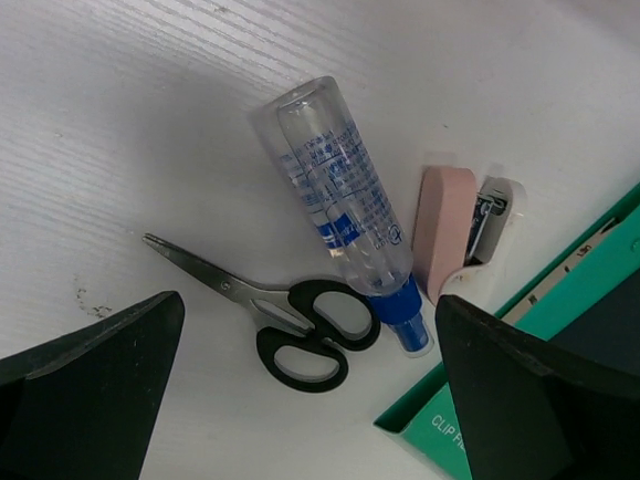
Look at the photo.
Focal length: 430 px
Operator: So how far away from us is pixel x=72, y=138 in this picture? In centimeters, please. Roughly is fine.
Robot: 16 cm
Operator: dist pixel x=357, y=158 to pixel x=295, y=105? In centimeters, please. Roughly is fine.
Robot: 3 cm
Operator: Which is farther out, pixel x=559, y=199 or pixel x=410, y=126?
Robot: Pixel x=559, y=199
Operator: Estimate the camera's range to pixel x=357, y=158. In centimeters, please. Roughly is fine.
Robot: 17 cm
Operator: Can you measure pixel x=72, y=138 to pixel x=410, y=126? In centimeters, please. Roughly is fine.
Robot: 13 cm
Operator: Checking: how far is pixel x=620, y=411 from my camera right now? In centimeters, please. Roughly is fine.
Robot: 6 cm
